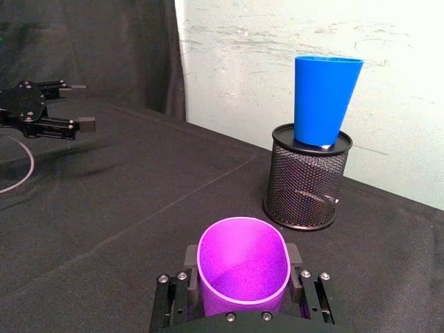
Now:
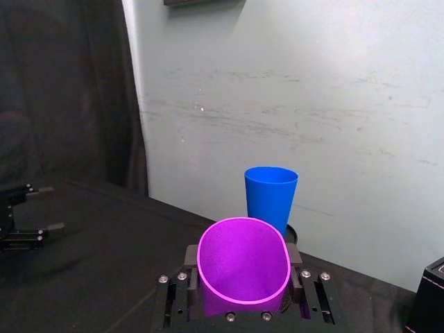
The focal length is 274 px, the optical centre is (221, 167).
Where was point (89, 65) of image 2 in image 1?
out of view
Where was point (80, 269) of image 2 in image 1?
[114, 173]
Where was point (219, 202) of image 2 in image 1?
[258, 139]
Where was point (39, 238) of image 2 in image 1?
[70, 126]
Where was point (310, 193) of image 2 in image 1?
[362, 129]
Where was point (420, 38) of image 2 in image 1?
out of view
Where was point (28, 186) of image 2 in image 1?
[61, 82]
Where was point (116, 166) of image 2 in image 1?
[154, 97]
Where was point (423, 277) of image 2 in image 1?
out of view
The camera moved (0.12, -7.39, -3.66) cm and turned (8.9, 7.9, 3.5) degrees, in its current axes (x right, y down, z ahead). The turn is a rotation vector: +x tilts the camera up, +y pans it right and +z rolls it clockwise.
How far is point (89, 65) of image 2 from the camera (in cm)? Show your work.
Same point in image 1: out of view, so can't triangulate
Estimated depth ~ 82.6 cm
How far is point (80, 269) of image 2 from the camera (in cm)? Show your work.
Same point in image 1: (114, 173)
Lens distortion: small
With the camera's turn undone = (114, 173) rotated by (-8.9, -7.9, -3.5) degrees = (67, 226)
Parallax in y = 226 - 269 = -43 px
Pixels from centre = 226 - 167 = 59 px
Depth = (focal length * move down - pixels from centre * move ahead) / parallax = (274 * (-7.39) - 59 * (-3.66)) / (-43) = (-2024.86 - (-215.94)) / (-43) = -1808.92 / (-43) = 42.1 cm
